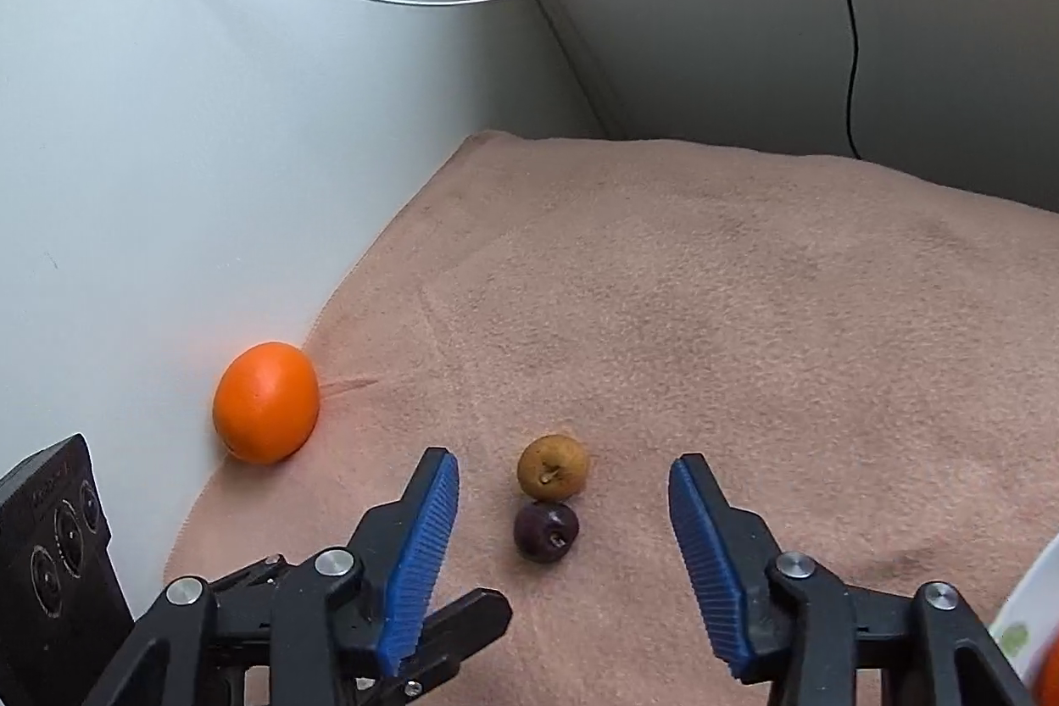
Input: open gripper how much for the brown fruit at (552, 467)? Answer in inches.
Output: 1.0 inches
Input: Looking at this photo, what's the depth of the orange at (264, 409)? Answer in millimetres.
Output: 259 millimetres
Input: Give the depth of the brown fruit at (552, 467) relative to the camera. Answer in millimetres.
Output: 187 millimetres
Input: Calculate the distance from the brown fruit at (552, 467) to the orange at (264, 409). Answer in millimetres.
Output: 178 millimetres
